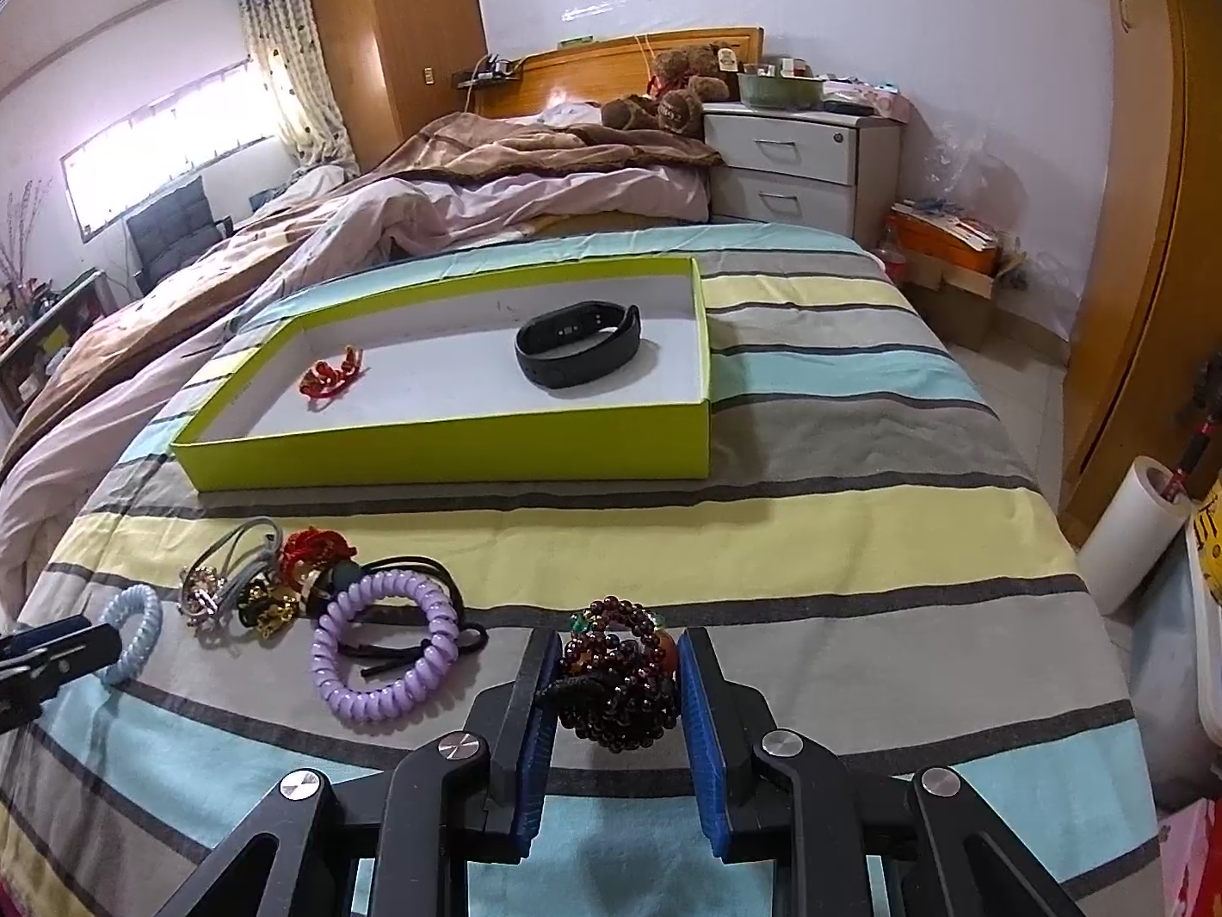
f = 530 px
- 50 mm wide hole, the black wristband pass or not
(1) Yes
(2) No
- 2
- quick check: the striped cloth or the black wristband closer to cam?
(1) the striped cloth
(2) the black wristband
- 1
